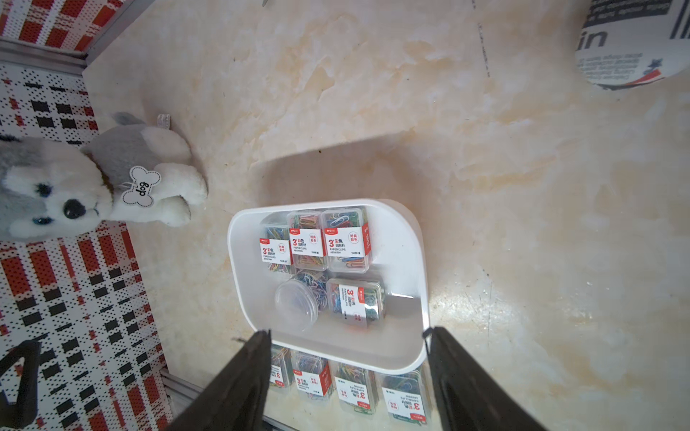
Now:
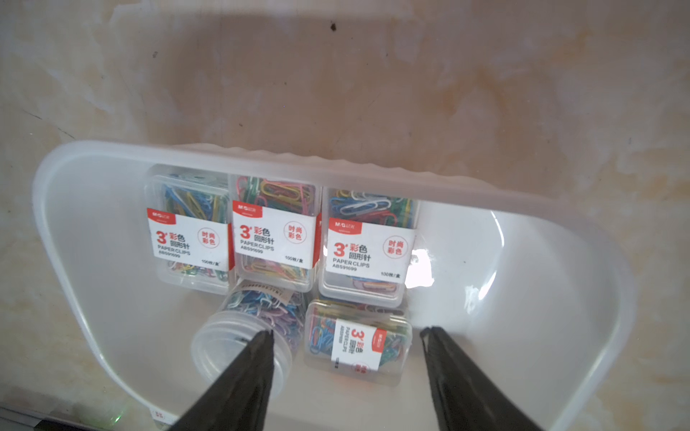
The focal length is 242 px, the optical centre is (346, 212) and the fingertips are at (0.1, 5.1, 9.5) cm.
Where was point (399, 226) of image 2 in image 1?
[353, 226]
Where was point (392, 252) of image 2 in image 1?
[353, 240]
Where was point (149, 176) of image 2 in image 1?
[261, 224]
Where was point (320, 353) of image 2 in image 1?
[337, 311]
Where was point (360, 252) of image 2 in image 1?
[340, 243]
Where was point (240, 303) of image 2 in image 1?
[295, 278]
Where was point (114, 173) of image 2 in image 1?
[249, 223]
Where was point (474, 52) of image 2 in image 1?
[372, 146]
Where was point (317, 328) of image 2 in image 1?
[333, 294]
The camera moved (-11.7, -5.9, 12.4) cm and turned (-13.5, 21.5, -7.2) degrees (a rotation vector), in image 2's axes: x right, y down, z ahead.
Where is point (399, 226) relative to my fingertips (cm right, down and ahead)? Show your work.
In image 1: (353, 226)
Lens distortion: small
Corrected for the turn = (353, 226) rotated by (13.5, -21.5, 7.2) degrees = (260, 162)
Shift in x = 260 - 399 = -139 px
Pixels from centre = 260 - 346 = -86 px
Depth = (focal length * move right - pixels from centre * move ahead) / shift = (242 * (-11.7) - (-86) * 12.4) / (-139) = (-2831.4 - (-1066.4)) / (-139) = -1765 / (-139) = 12.7 cm
Right of the camera = (x - centre x) * depth / focal length = (399 - 346) * 12.7 / 242 = 2.8 cm
Down from the camera = (y - centre y) * depth / focal length = (226 - 212) * 12.7 / 242 = 0.7 cm
From the fingertips = (right, down, depth) - fingertips = (2.8, 0.7, 12.7) - (0.1, 5.1, 9.5) = (2.7, -4.4, 3.2) cm
Between the fingers? no
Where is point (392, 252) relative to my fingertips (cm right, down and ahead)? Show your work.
In image 1: (353, 240)
Lens distortion: small
Corrected for the turn = (353, 240) rotated by (13.5, -21.5, 7.2) degrees = (258, 177)
Shift in x = 258 - 392 = -134 px
Pixels from centre = 258 - 346 = -88 px
Depth = (focal length * move right - pixels from centre * move ahead) / shift = (242 * (-11.7) - (-88) * 12.4) / (-134) = (-2831.4 - (-1091.2)) / (-134) = -1740.2 / (-134) = 13.0 cm
Right of the camera: about 2.4 cm
Down from the camera: about 2.0 cm
From the fingertips = (right, down, depth) - fingertips = (2.4, 2.0, 13.0) - (0.1, 5.1, 9.5) = (2.3, -3.1, 3.5) cm
Between the fingers? no
